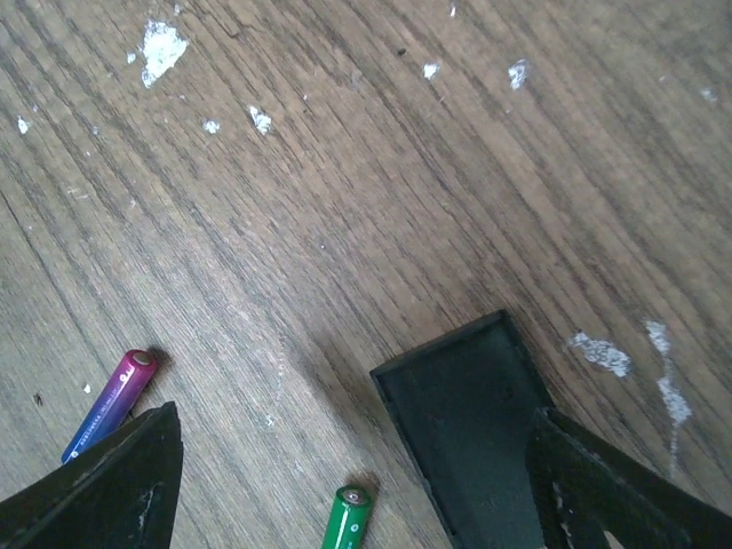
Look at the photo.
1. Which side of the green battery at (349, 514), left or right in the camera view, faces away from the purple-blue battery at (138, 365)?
right
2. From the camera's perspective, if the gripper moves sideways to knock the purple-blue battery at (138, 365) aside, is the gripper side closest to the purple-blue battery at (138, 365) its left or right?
left
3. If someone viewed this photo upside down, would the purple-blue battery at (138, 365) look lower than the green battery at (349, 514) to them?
yes
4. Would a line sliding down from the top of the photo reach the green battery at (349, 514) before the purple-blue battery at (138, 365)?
no
